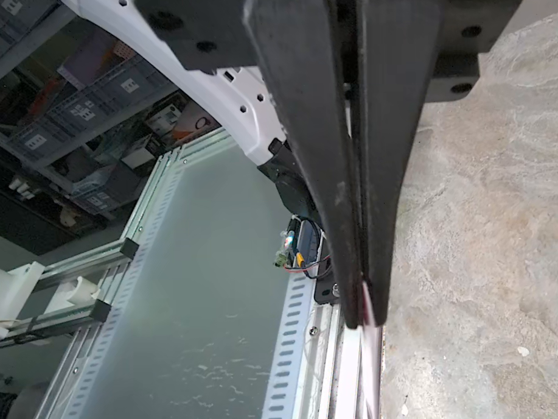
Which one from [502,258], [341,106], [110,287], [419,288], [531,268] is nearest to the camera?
[341,106]

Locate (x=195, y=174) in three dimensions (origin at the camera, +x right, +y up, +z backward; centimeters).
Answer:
(-14.7, 5.7, -84.5)

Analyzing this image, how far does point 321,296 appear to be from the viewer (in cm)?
44.9

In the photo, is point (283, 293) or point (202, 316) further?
point (202, 316)

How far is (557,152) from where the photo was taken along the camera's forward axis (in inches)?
14.53

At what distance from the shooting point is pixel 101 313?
74.2 centimetres

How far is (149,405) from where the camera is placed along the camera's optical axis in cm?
54.4

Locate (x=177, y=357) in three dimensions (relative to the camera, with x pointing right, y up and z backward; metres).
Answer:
(-0.124, -0.183, -0.563)

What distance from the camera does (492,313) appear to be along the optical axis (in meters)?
0.324

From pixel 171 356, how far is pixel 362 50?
548mm

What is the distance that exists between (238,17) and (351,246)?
2.28 inches

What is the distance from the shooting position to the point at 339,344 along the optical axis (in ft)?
1.362

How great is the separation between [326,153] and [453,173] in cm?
39.6

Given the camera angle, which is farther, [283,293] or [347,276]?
[283,293]

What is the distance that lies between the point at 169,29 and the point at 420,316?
33.3cm

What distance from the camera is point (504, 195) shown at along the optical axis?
0.382 meters

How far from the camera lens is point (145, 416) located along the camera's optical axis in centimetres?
54.0

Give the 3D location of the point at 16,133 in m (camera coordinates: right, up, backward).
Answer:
(-1.495, 0.407, -2.882)

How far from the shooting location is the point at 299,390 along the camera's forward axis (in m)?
0.406

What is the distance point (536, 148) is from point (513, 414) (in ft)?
0.835

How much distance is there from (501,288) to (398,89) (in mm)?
308

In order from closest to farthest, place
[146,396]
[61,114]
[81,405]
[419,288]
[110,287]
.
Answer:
[419,288] → [146,396] → [81,405] → [110,287] → [61,114]

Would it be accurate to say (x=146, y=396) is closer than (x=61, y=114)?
Yes
